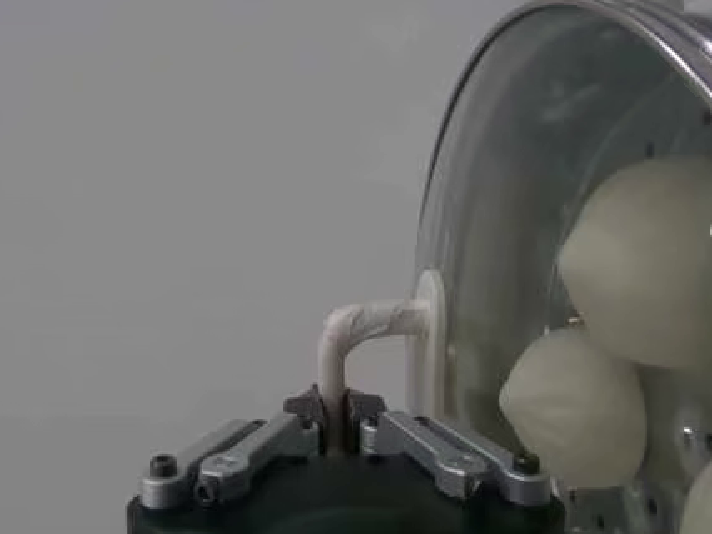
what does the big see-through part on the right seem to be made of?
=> it looks like clear glass with a shiny metal rim.
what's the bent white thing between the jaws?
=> it looks like the handle of a lid.
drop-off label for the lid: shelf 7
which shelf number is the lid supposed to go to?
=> it should go to shelf 7.
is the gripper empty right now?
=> no, it's holding something
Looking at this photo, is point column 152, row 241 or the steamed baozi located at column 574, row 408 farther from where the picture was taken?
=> point column 152, row 241
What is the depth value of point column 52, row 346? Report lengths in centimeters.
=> 51.9
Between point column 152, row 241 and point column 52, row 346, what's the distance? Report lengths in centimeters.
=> 14.5
